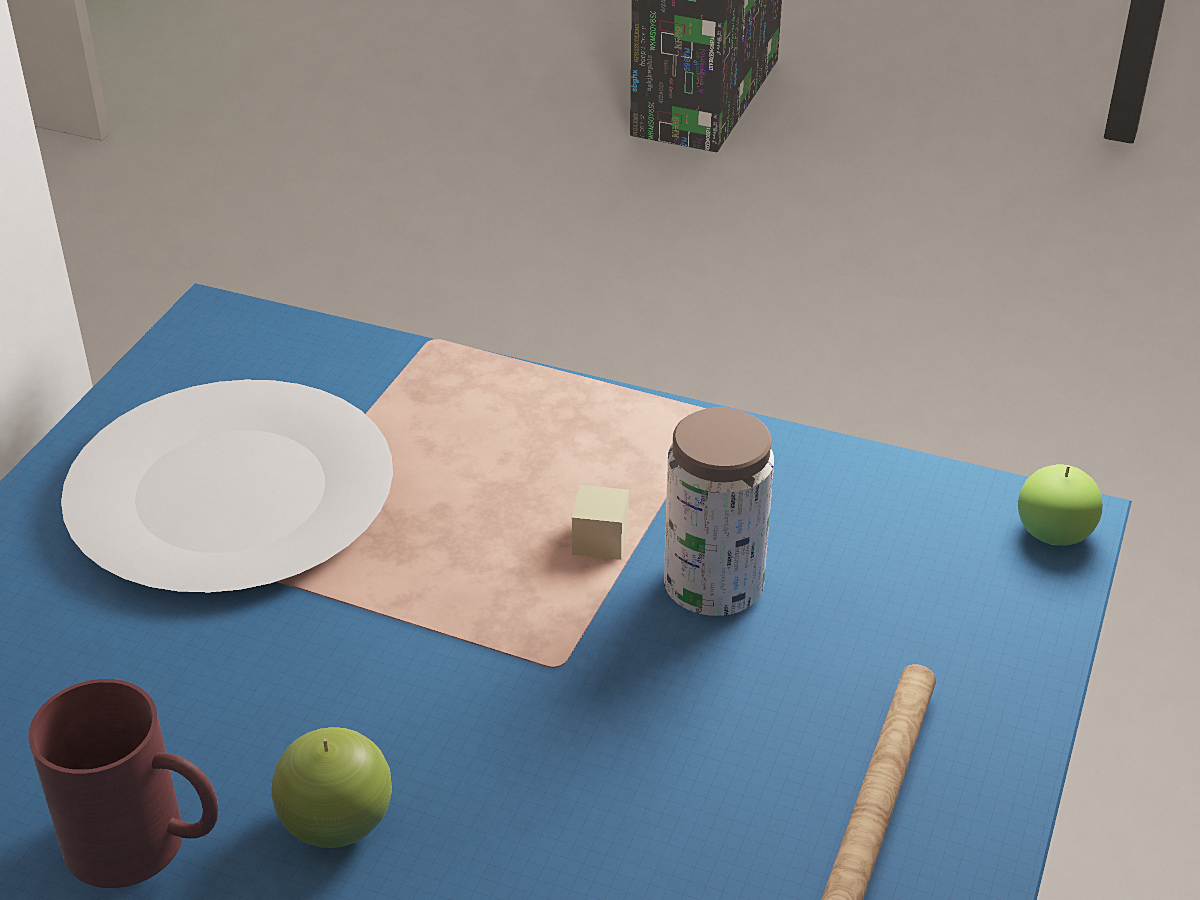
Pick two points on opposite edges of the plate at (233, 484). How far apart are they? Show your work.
True size: about 26.1 cm
Edge pixels: (61, 500), (392, 470)
Apparent size = sqrt((392 - 61)^2 + (500 - 470)^2) = 332 px
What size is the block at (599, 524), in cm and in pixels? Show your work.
True size: about 5.3 cm
Edge pixels: (596, 556), (603, 487)
Apparent size = sqrt((603 - 596)^2 + (556 - 487)^2) = 69 px
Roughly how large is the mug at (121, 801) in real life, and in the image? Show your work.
True size: about 13.3 cm
Edge pixels: (50, 698), (166, 865)
Apparent size = sqrt((166 - 50)^2 + (865 - 698)^2) = 203 px
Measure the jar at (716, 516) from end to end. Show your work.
True size: about 15.6 cm
Edge pixels: (709, 614), (724, 408)
Apparent size = sqrt((724 - 709)^2 + (614 - 408)^2) = 207 px
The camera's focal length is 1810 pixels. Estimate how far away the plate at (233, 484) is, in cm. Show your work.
Depth = focal length * true size / apparent size = 1810 * 26.1 / 332 = 142.3 cm
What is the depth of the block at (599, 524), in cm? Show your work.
Depth = focal length * true size / apparent size = 1810 * 5.3 / 69 = 139.0 cm
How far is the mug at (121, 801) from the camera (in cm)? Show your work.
Depth = focal length * true size / apparent size = 1810 * 13.3 / 203 = 118.6 cm
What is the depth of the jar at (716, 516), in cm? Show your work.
Depth = focal length * true size / apparent size = 1810 * 15.6 / 207 = 136.4 cm
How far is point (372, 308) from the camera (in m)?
3.052
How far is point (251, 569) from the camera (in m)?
1.377
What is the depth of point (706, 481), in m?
1.275
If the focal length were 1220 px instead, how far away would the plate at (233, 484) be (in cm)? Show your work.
Depth = focal length * true size / apparent size = 1220 * 26.1 / 332 = 95.9 cm
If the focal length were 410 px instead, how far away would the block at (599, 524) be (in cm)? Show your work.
Depth = focal length * true size / apparent size = 410 * 5.3 / 69 = 31.5 cm
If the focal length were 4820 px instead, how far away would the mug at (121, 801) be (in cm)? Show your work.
Depth = focal length * true size / apparent size = 4820 * 13.3 / 203 = 315.8 cm
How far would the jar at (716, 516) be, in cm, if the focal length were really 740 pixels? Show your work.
Depth = focal length * true size / apparent size = 740 * 15.6 / 207 = 55.8 cm
